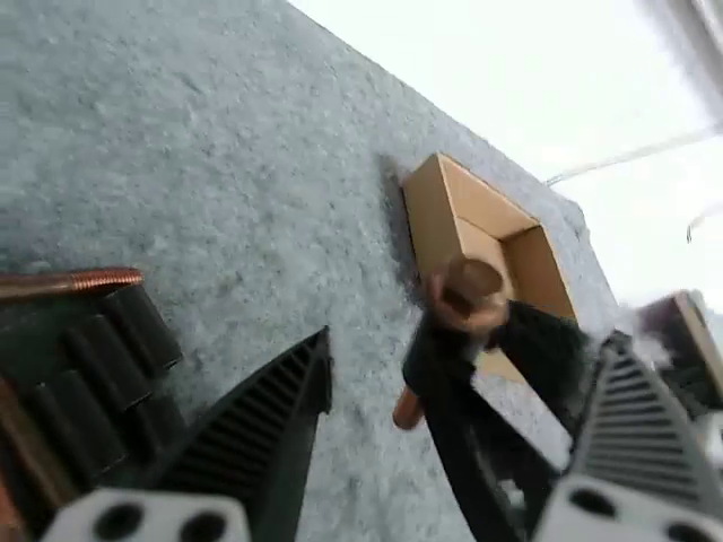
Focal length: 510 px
How far away does the point at (151,76) sit from the point where this was shot?
27.7 cm

Using depth, how far is the point at (243,263) from the bolt at (465,289)?
15.9 cm

checking depth order, the point at (243,263) or the bolt at (465,289) nearer the camera?
the bolt at (465,289)

The point at (626,133) closer than 100 cm to the lens?
yes

